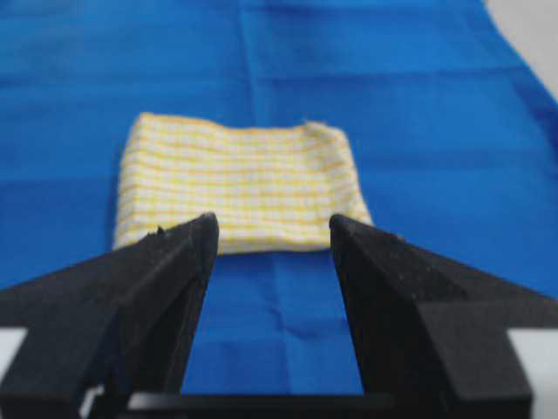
Q: Pixel (231,196) or pixel (336,118): which one is nearer the camera? Tell me briefly.
A: Of pixel (231,196) and pixel (336,118), nearest the camera position is pixel (231,196).
Q: What depth does the camera see pixel (260,193) at? Tell me briefly.
A: The distance from the camera to pixel (260,193) is 43.0 centimetres.
Q: At what distance from the camera does pixel (348,131) appear? Tell me briefly.
A: The z-distance from the camera to pixel (348,131) is 50.0 centimetres.
Q: How far is pixel (348,131) located from pixel (281,143)? Tell me briefly.
A: Pixel (348,131) and pixel (281,143) sit about 6.6 centimetres from each other.
Q: Can you tell how far pixel (60,210) is from the camera? Tell me briefly.
A: Pixel (60,210) lies at roughly 42.2 centimetres from the camera.
Q: hey which is further back, pixel (91,236) or pixel (281,143)
Tell me briefly.
A: Measured from the camera, the farther of pixel (91,236) and pixel (281,143) is pixel (281,143).
